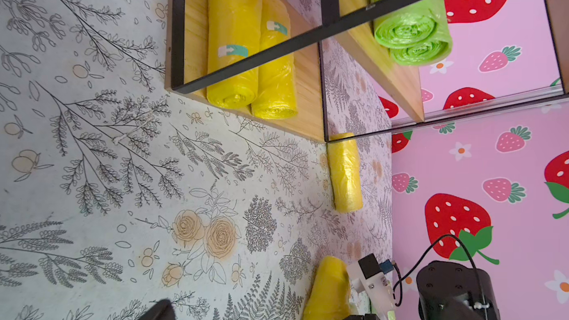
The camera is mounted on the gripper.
left or right from the fingertips to the yellow roll at (323,307)	right
gripper approach distance the yellow roll at (323,307) (centimeters)	17.9
